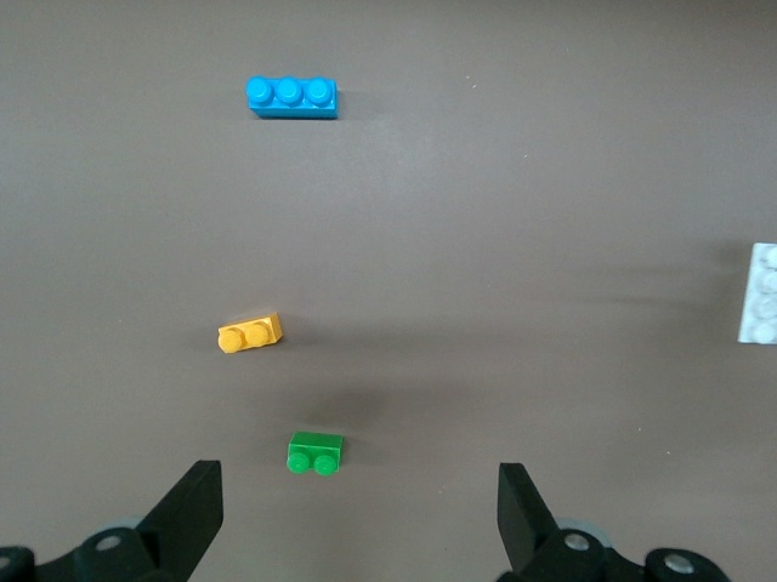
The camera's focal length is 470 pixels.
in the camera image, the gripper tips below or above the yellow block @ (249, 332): below
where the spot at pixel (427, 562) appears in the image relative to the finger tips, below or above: below
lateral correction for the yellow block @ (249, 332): 6 in left
